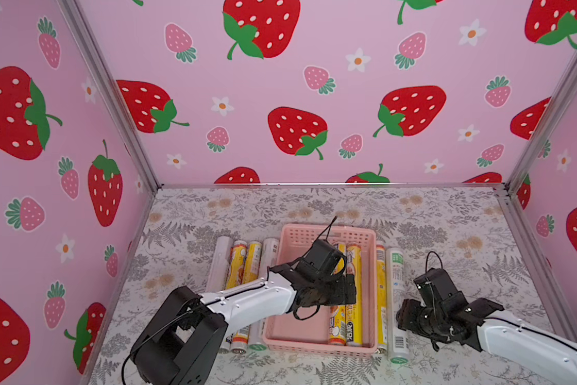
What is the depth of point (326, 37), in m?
0.916
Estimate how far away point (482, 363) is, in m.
0.874
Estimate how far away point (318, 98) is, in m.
1.032
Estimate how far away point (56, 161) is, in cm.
81.4
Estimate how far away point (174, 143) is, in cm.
111.8
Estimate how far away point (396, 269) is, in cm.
98.4
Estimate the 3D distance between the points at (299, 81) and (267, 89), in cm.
9.0
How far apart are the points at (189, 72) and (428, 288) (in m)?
0.777
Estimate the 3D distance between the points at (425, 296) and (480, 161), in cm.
68.1
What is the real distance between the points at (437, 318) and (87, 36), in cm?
98.4
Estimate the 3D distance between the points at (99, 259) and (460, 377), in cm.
93.7
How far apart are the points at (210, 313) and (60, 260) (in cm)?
52.6
